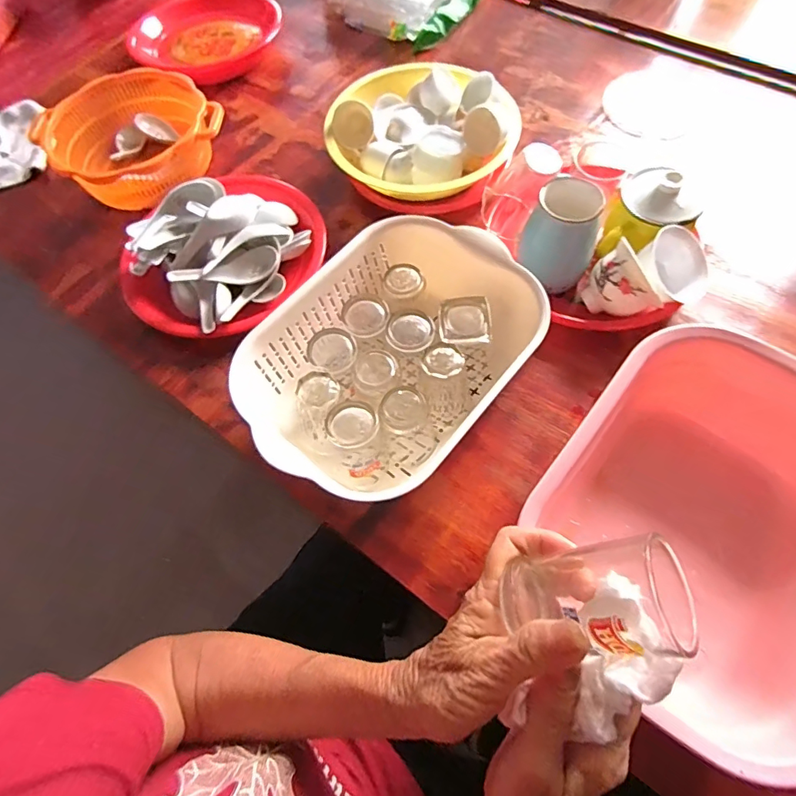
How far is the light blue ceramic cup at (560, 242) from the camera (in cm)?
52.8
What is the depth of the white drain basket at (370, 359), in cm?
49.0
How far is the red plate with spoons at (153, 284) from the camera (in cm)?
59.2
